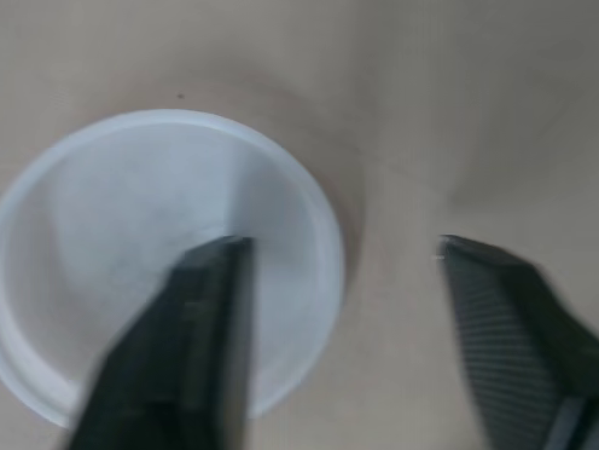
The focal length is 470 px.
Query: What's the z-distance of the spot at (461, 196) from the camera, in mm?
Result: 106
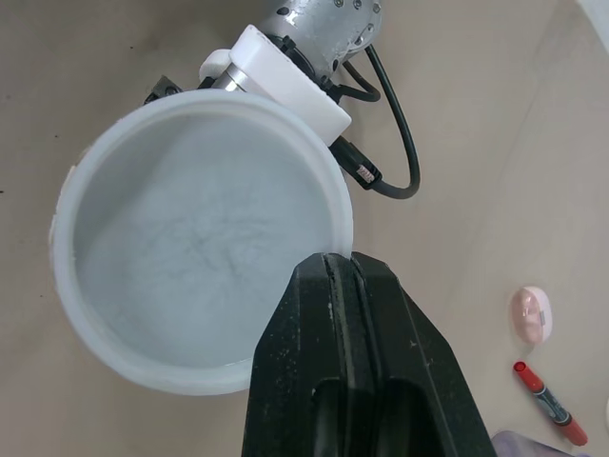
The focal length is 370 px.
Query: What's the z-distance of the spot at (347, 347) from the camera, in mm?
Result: 62
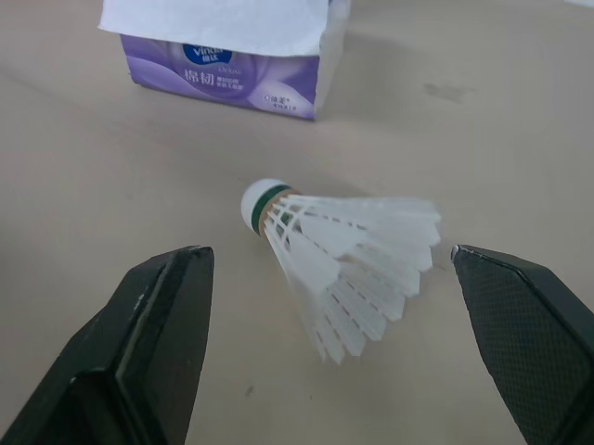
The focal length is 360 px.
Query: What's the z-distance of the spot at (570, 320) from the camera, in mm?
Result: 62
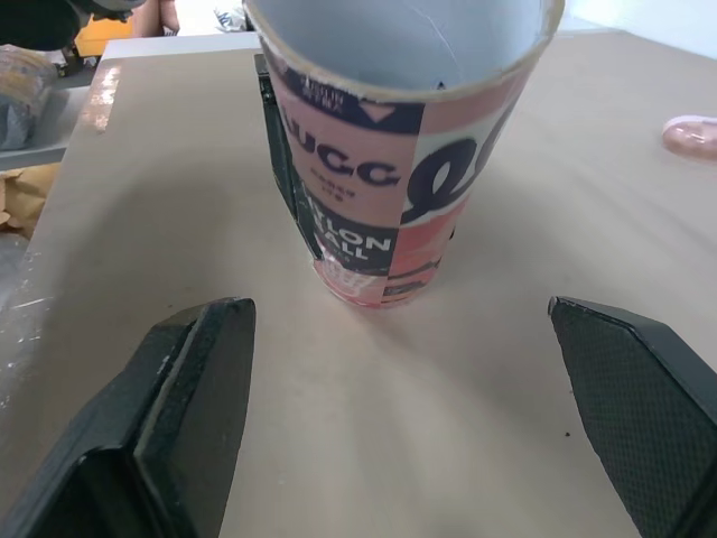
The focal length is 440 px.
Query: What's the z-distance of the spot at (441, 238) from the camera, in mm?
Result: 160
